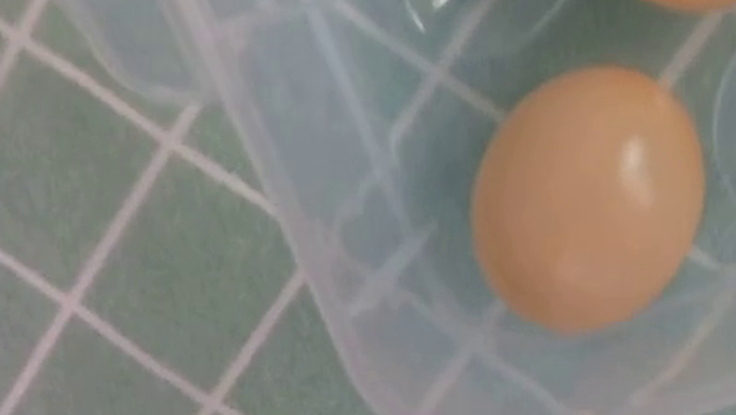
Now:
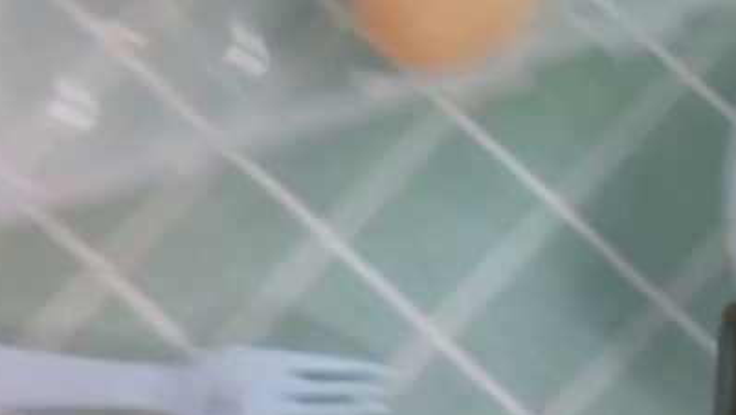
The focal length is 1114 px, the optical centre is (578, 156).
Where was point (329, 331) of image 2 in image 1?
out of view
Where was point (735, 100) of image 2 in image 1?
out of view
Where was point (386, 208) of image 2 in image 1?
out of view
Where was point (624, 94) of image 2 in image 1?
out of view
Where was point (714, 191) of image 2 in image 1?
out of view
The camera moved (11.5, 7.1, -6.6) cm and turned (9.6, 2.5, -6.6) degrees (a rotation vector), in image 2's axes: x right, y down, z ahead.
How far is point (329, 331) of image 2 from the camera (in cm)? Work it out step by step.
In image 1: out of view, so can't triangulate
Depth ≈ 29.6 cm
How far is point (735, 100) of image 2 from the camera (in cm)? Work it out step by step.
In image 1: out of view, so can't triangulate
Depth ≈ 28.4 cm
